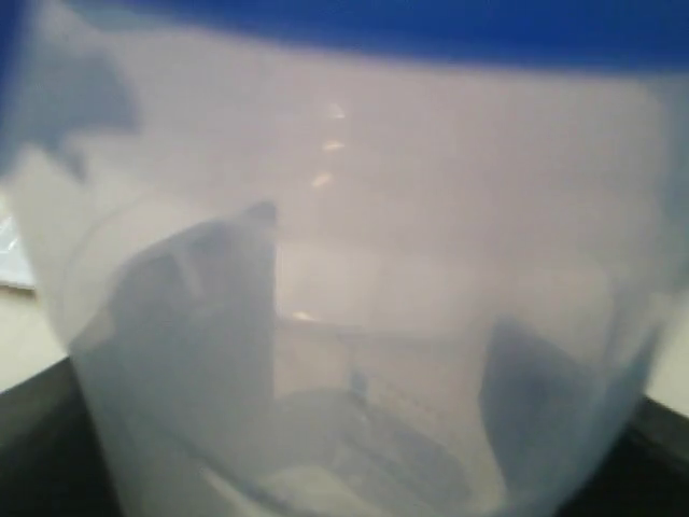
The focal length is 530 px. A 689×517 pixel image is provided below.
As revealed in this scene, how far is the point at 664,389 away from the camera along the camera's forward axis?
0.234 m

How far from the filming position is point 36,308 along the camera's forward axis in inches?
10.06

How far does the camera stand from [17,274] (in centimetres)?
26.8
